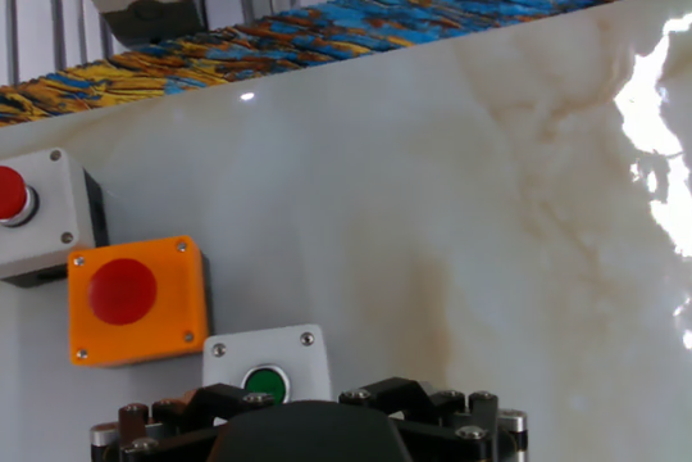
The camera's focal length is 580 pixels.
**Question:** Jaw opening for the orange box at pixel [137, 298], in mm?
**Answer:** 83 mm

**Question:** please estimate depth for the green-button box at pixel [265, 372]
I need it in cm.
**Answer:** 33.1 cm

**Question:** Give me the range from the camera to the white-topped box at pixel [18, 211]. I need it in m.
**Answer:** 0.356 m

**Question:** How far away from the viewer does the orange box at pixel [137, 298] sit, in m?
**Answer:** 0.344 m

